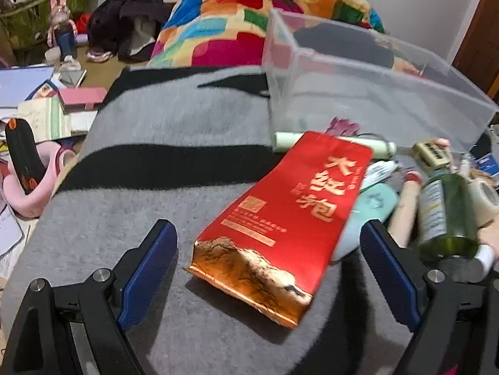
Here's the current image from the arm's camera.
With image x growing to the right, if the target is the tape roll and the gripper is at the red foil packet seen at [293, 214], is the error (target x minus gripper x) negative or positive?
A. negative
B. positive
B
If someone who confuses left with right were asked to point at the object on the right here, which would they point at, the green bottle seen at [449, 214] or the red foil packet seen at [293, 214]?
A. the red foil packet
B. the green bottle
A
Cropping away the half of the image without the tape roll, which half would be kept, left or right?
A. right
B. left
A
